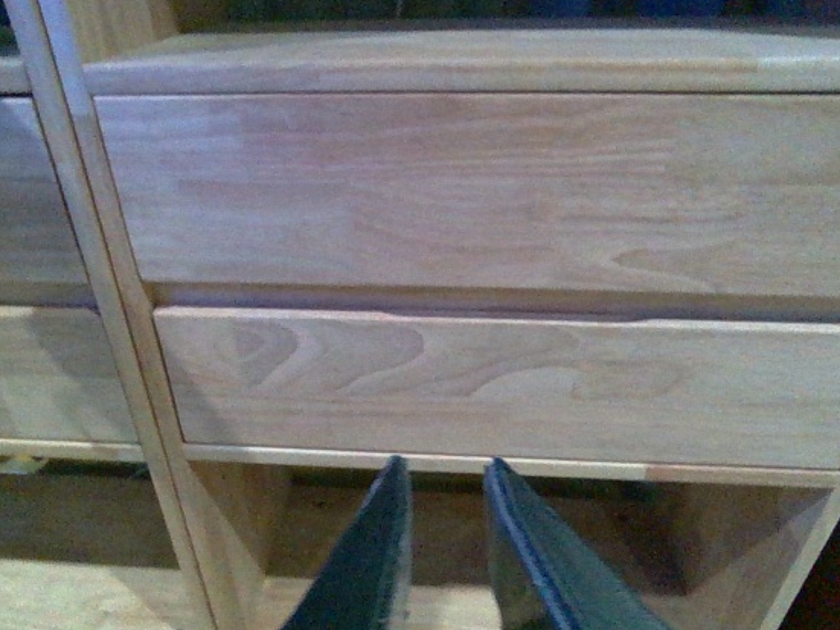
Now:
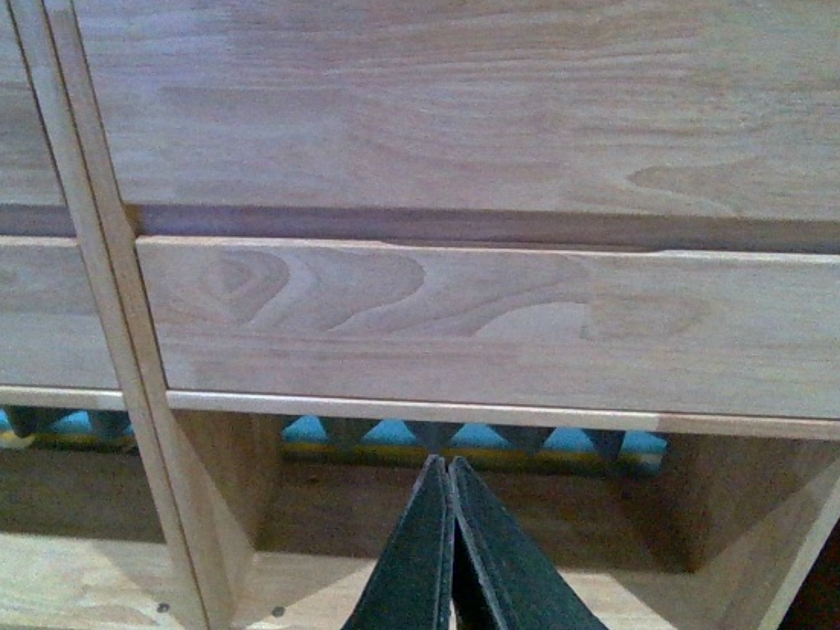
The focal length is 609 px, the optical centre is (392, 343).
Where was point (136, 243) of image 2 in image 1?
[154, 314]
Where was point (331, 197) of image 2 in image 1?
[336, 276]
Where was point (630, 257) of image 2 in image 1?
[616, 327]
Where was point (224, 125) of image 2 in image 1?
[236, 213]
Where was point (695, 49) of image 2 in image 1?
[673, 149]
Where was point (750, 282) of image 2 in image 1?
[729, 349]
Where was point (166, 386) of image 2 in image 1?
[183, 440]
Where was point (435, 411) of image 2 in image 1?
[436, 462]
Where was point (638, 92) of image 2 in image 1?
[620, 185]
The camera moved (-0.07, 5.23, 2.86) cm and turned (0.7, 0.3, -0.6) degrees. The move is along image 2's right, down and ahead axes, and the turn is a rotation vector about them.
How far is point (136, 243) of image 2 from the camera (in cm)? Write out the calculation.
Same point in image 1: (154, 314)
Lens distortion: small
Corrected for the turn = (154, 314) rotated by (-0.7, -0.3, 0.6) degrees = (151, 319)
Disparity in y = 319 − 243 = 76 px
Pixels from centre = 319 − 343 = -24 px
Depth = (focal length × move down − pixels from centre × move ahead) / disparity = (609 × 5.23 − (-24) × 2.86) / 76 = (3185.07 − (-68.64)) / 76 = 3253.71 / 76 = 42.8 cm
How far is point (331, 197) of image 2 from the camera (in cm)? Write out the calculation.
Same point in image 1: (336, 276)
Lens distortion: small
Corrected for the turn = (336, 276) rotated by (-0.7, -0.3, 0.6) degrees = (334, 283)
Disparity in y = 283 − 197 = 86 px
Pixels from centre = 283 − 343 = -60 px
Depth = (focal length × move down − pixels from centre × move ahead) / disparity = (609 × 5.23 − (-60) × 2.86) / 86 = (3185.07 − (-171.6)) / 86 = 3356.67 / 86 = 39.0 cm
